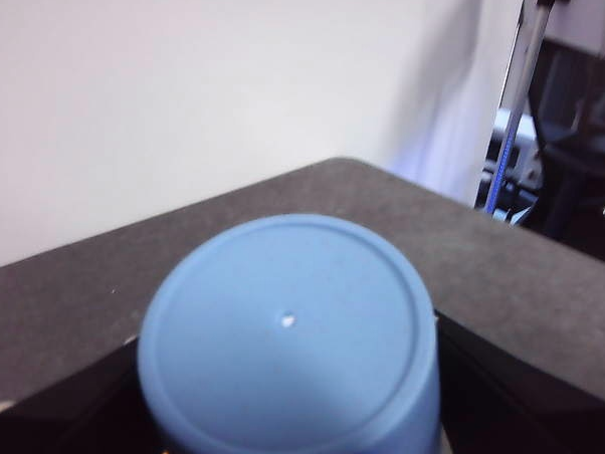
The picture puts the spot at pixel (453,62) at a depth of 42 in.
A string stretched from the spot at pixel (131,223) to the spot at pixel (182,223) would measure 3 in.
The nearer to the camera, of the spot at pixel (182,223) and the spot at pixel (361,22), is the spot at pixel (182,223).
The estimated depth of the spot at pixel (392,275) from the camera is 4 in.
Relative to the camera, the spot at pixel (511,128) sits at a depth of 40 in.
The distance between the camera and the spot at pixel (131,223) comes out to 27 in.
The distance separating the spot at pixel (361,22) and the spot at pixel (392,275) is roughly 33 in.
The segment joining the spot at pixel (49,98) and the spot at pixel (511,128) has a length of 35 in.
